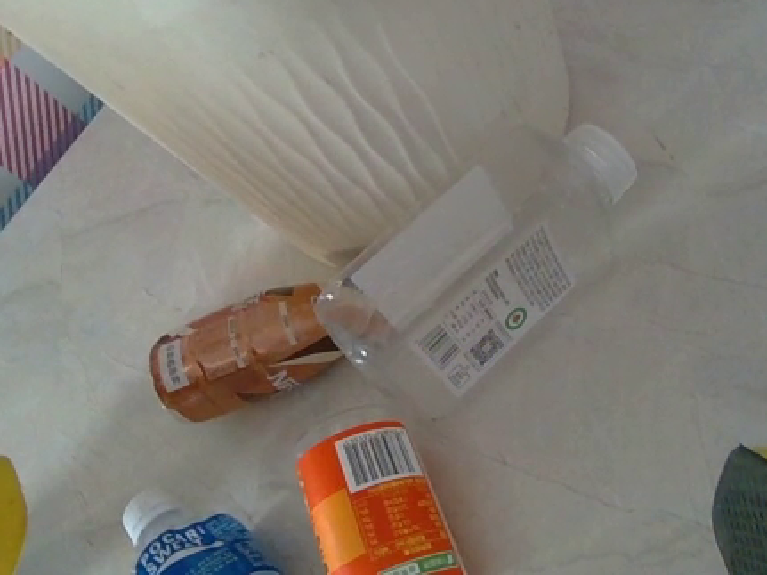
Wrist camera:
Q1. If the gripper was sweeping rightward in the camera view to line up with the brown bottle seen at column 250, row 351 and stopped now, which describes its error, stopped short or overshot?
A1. overshot

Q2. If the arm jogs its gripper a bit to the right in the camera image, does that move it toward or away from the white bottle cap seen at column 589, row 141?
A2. toward

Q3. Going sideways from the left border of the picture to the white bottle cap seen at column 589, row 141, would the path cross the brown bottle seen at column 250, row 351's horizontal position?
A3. yes

